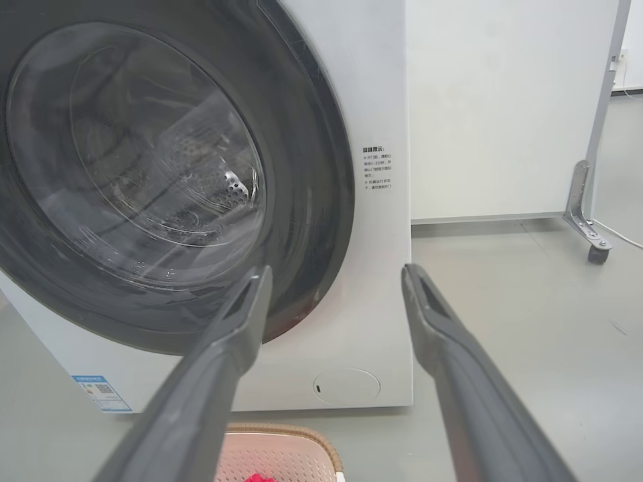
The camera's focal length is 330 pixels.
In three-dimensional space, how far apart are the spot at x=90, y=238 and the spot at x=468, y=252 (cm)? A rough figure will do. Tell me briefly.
That's roughly 92 centimeters.
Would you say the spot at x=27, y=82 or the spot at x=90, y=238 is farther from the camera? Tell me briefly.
The spot at x=90, y=238, I'd say.
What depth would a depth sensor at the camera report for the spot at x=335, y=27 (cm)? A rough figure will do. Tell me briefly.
Looks like 31 centimeters.
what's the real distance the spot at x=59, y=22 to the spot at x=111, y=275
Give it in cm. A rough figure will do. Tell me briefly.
That's roughly 29 centimeters.
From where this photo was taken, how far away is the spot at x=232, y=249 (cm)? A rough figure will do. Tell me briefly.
About 44 centimeters.
